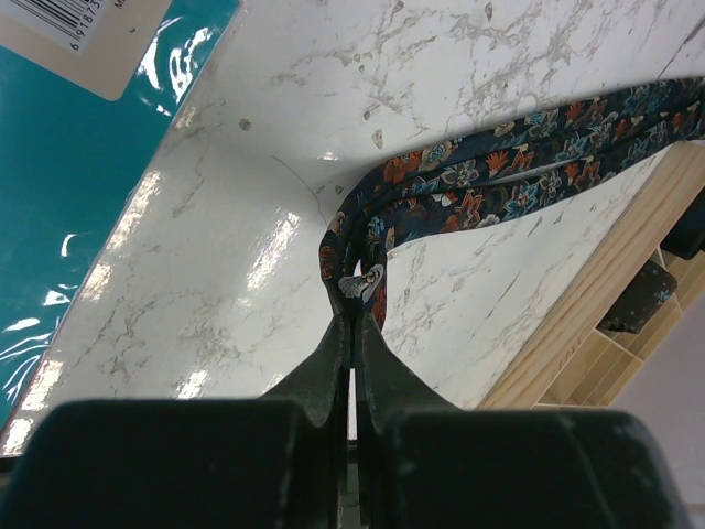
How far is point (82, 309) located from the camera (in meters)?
0.183

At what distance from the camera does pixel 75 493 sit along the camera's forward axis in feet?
0.097

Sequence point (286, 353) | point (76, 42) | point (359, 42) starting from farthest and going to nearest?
point (286, 353)
point (359, 42)
point (76, 42)

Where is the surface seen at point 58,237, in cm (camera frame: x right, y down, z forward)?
(-8.6, -0.8, 12.3)

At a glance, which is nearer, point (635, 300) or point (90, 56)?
point (90, 56)

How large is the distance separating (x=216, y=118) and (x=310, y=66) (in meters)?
0.047

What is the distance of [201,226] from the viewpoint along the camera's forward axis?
0.640 feet

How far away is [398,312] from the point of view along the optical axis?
1.063 ft

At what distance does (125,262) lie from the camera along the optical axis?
0.184 metres

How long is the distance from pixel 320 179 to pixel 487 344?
30.6cm

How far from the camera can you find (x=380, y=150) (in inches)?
9.19

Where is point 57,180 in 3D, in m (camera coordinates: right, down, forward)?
(-0.081, -0.023, 0.115)

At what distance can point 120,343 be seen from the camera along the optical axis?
0.202m

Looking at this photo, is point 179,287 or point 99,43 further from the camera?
point 179,287

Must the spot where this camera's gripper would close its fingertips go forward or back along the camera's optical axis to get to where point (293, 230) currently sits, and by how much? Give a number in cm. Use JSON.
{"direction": "forward", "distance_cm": 7.8}

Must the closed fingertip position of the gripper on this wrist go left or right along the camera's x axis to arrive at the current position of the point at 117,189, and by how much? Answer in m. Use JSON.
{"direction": "left", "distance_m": 0.069}

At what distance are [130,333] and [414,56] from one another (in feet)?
0.632

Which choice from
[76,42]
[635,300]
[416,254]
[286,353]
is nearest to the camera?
[76,42]

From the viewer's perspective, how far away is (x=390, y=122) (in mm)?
228

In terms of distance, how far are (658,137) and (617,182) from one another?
0.055 meters

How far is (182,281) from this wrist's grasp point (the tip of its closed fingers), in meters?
0.099

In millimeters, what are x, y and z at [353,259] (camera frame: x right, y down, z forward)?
(-3, -3, 190)

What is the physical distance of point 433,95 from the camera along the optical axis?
0.235 m

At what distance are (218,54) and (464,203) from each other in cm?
17.4

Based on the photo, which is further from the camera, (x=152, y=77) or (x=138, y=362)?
(x=138, y=362)

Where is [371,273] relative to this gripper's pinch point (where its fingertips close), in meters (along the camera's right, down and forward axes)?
(0.006, -0.016, 0.006)

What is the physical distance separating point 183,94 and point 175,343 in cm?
14.0
